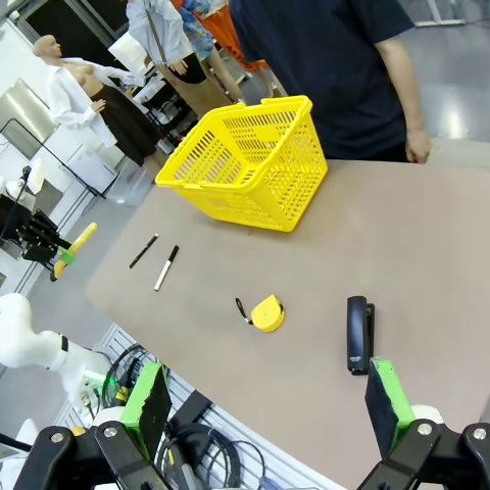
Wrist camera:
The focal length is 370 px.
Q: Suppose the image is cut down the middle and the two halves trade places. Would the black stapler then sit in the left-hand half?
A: yes
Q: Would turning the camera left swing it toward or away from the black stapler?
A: away from
